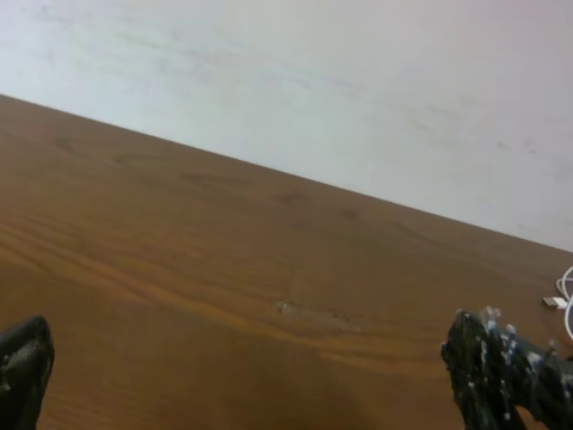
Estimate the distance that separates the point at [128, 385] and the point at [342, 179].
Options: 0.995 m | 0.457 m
0.457 m
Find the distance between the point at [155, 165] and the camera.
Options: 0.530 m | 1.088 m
0.530 m
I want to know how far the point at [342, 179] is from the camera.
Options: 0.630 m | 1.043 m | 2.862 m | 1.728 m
0.630 m
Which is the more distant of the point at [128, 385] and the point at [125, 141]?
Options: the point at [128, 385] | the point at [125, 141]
the point at [125, 141]
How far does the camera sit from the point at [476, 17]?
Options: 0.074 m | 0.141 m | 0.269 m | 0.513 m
0.513 m
